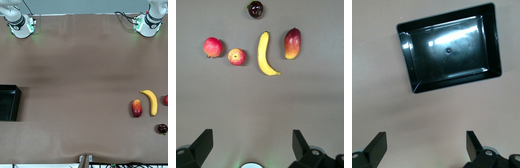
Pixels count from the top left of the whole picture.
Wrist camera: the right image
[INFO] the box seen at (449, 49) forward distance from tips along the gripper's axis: 401 mm
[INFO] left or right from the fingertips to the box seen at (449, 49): Right
